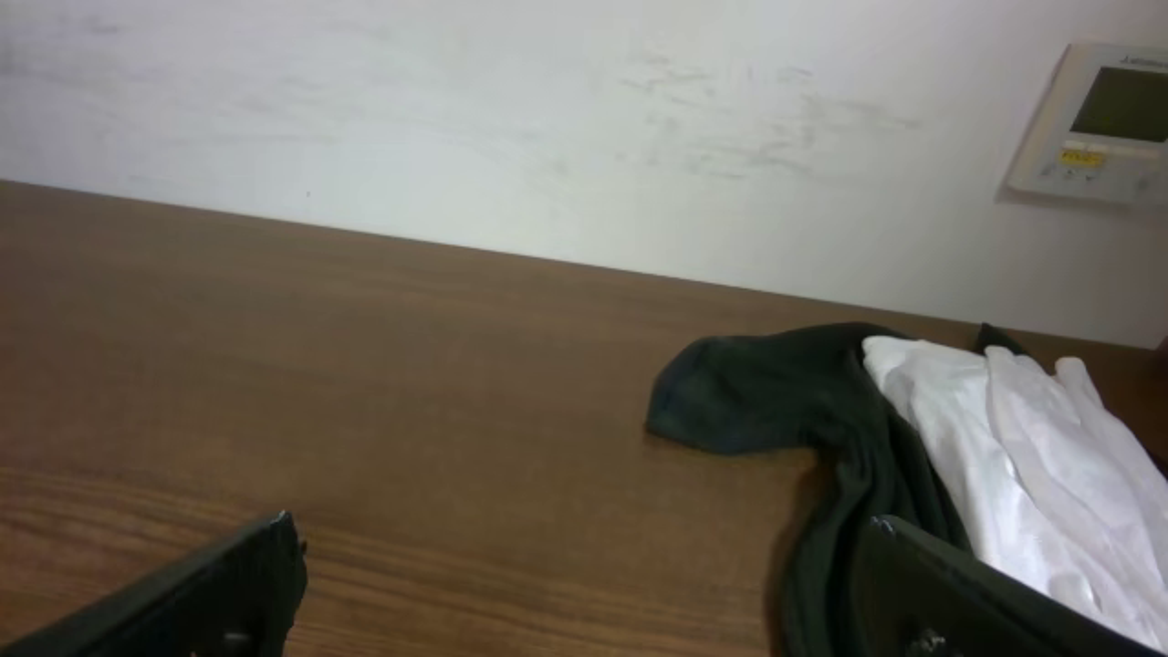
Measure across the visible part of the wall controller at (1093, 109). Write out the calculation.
Physical size ≈ 12.8 cm
Opposite edges: (1087, 197), (1099, 44)
Size in pixels = √((1099 − 1087)² + (197 − 44)²) = 153 px
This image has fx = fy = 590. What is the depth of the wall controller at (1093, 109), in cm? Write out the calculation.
Distance from the camera = focal length × physical size / size in pixels = 590 × 12.8 / 153 = 49.4 cm
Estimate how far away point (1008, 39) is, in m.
0.490
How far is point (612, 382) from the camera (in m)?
0.447
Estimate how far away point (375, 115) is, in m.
0.589
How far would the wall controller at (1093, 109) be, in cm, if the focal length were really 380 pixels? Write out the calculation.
Distance from the camera = focal length × physical size / size in pixels = 380 × 12.8 / 153 = 31.8 cm
